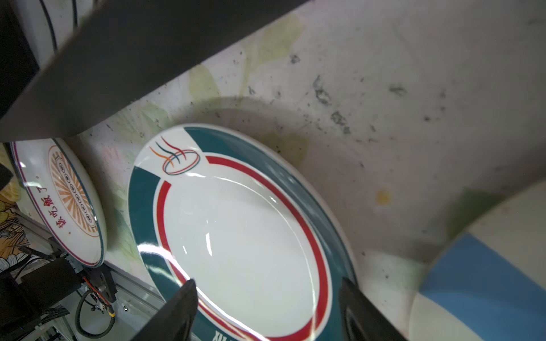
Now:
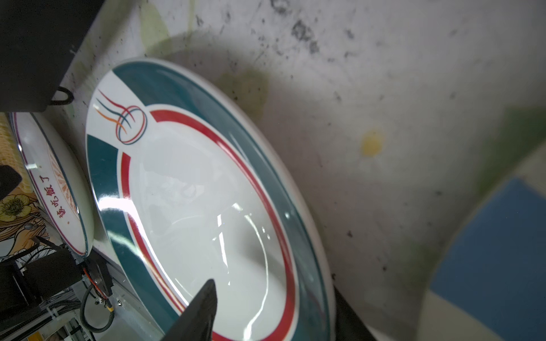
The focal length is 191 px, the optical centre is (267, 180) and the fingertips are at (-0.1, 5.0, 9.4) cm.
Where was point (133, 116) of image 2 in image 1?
[186, 156]
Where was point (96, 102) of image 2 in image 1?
[153, 144]
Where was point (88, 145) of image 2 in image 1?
[133, 173]
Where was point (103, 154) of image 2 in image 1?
[145, 181]
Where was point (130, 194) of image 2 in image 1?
[164, 211]
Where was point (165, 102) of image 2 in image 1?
[221, 152]
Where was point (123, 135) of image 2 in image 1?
[170, 168]
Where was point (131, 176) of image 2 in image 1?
[168, 198]
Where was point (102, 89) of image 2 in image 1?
[164, 136]
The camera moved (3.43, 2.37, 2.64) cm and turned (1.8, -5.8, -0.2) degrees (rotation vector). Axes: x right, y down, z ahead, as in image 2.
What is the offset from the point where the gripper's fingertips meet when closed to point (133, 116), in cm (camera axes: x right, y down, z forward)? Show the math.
Same point in image 1: (186, 156)
Lens distortion: small
Corrected for the turn = (186, 156) rotated by (-1.8, 5.8, 0.2) degrees = (208, 163)
Parallax in x = 208 - 133 = 75 px
Pixels from centre = 208 - 267 = -59 px
Depth = (focal length * move right - pixels from centre * move ahead) / parallax = (191 * 3.43 - (-59) * 2.64) / 75 = (655.13 - (-155.76)) / 75 = 810.89 / 75 = 10.8 cm
Right of the camera ≈ -7.6 cm
Down from the camera ≈ -3.4 cm
Offset = (right, down, depth) - fingertips = (-7.6, -3.4, 10.8) - (-0.1, 5.0, 9.4) = (-7.5, -8.4, 1.4) cm
Between the fingers? no
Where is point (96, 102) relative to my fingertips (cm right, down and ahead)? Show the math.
Same point in image 1: (153, 144)
Lens distortion: small
Corrected for the turn = (153, 144) rotated by (-1.8, 5.8, 0.2) degrees = (178, 152)
Parallax in x = 178 - 96 = 82 px
Pixels from centre = 178 - 267 = -89 px
Depth = (focal length * move right - pixels from centre * move ahead) / parallax = (191 * 3.43 - (-89) * 2.64) / 82 = (655.13 - (-234.96)) / 82 = 890.09 / 82 = 10.9 cm
Right of the camera ≈ -9.7 cm
Down from the camera ≈ -4.2 cm
Offset = (right, down, depth) - fingertips = (-9.7, -4.2, 10.9) - (-0.1, 5.0, 9.4) = (-9.6, -9.2, 1.5) cm
Between the fingers? no
